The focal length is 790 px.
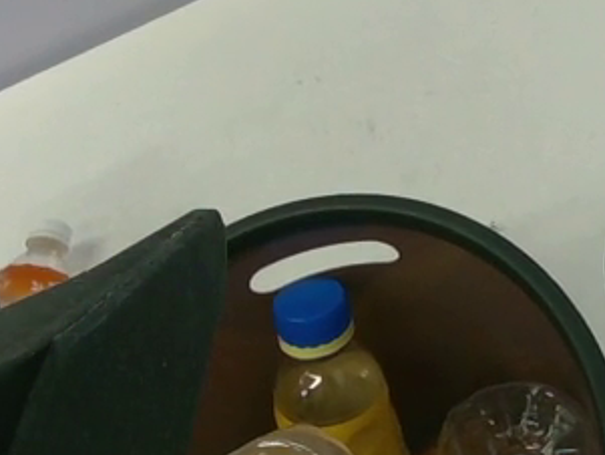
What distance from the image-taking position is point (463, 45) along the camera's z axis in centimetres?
63.0

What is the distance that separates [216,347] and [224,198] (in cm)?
31.7

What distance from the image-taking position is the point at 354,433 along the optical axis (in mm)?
331

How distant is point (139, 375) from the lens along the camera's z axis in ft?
0.376

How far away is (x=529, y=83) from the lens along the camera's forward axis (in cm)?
58.6

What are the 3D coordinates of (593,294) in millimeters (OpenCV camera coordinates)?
(185, 44, 489)

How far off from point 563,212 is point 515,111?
0.315ft

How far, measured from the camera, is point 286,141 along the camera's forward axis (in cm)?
64.6

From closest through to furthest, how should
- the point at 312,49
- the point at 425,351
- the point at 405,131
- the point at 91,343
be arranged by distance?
the point at 91,343 < the point at 425,351 < the point at 405,131 < the point at 312,49

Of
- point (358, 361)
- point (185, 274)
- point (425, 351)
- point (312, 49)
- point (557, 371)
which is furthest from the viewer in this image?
point (312, 49)

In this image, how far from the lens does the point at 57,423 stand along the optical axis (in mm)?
92

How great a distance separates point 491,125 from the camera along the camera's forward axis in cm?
58.0

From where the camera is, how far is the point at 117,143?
0.716 meters

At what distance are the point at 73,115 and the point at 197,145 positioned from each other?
149 millimetres

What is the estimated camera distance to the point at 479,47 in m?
0.622

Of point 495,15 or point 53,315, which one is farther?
point 495,15

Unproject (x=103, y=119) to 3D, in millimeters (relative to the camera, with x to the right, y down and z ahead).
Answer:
(-176, -98, 740)

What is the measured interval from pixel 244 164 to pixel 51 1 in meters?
0.272

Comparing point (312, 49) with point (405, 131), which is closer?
point (405, 131)

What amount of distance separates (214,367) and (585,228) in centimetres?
28.9

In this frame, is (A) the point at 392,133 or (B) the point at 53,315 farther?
(A) the point at 392,133

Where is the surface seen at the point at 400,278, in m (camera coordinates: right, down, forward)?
(0.040, 0.020, 0.322)
